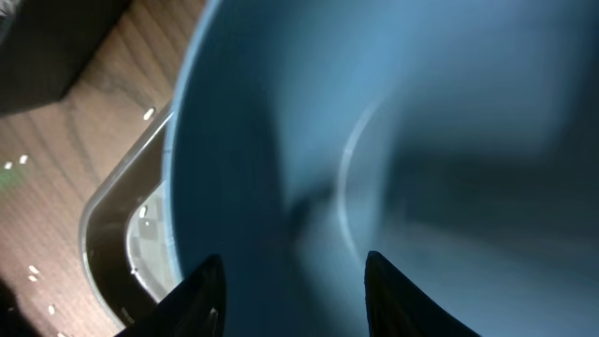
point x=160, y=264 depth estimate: 160 millimetres
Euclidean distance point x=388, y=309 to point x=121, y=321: 154 millimetres
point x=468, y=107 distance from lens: 99 millimetres
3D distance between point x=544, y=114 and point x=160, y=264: 177 millimetres
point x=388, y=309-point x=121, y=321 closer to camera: Point x=388, y=309
